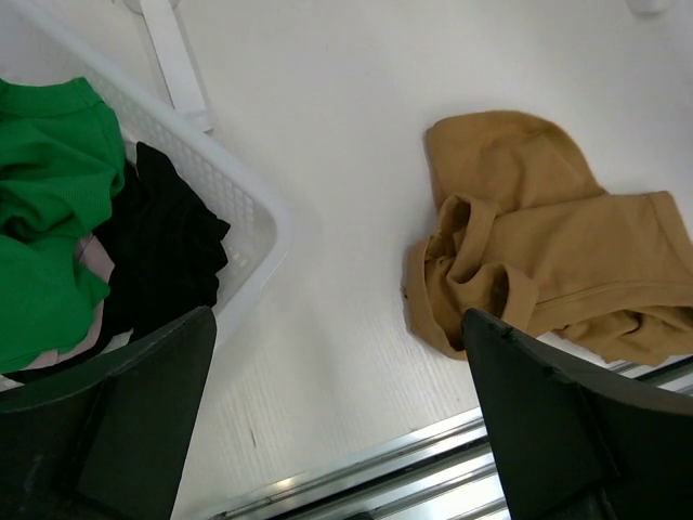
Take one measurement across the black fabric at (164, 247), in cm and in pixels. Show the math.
True size: about 12.8 cm
Edge pixels: (125, 330), (192, 189)
Size in pixels = sqrt((192 - 125)^2 + (330 - 189)^2) = 156 px
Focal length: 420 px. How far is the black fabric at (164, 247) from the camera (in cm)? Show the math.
Depth = focal length * true size / size in pixels = 420 * 12.8 / 156 = 34.5 cm
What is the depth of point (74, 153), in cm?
31.3
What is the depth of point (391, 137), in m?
0.429
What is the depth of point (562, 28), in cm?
46.0
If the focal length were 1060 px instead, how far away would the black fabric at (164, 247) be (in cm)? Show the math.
Depth = focal length * true size / size in pixels = 1060 * 12.8 / 156 = 87.0 cm
